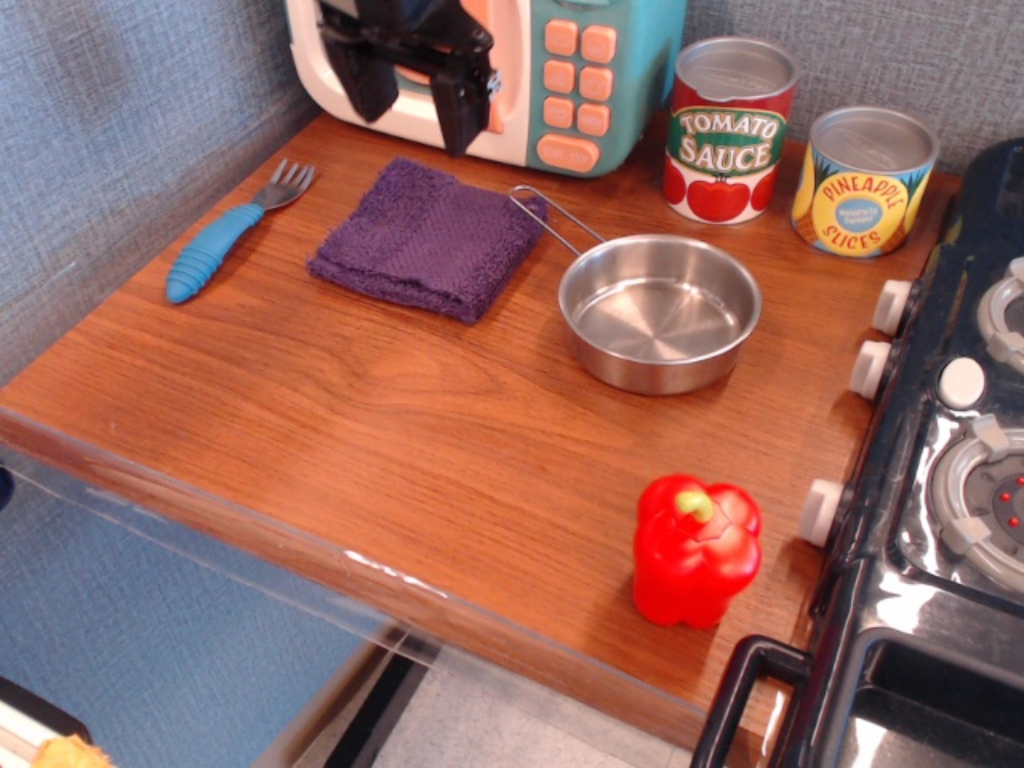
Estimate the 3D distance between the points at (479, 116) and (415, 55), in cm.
4.3
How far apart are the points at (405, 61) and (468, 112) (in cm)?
4.0
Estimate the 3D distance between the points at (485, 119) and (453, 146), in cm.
2.2
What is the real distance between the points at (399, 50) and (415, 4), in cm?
3.1
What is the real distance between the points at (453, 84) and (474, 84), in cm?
1.0
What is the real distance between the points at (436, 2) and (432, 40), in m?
0.024
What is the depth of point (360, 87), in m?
0.478
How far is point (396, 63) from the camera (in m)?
0.456
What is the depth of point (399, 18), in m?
0.419
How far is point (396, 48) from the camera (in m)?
0.450
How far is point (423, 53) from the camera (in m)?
0.446
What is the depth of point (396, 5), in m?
0.414
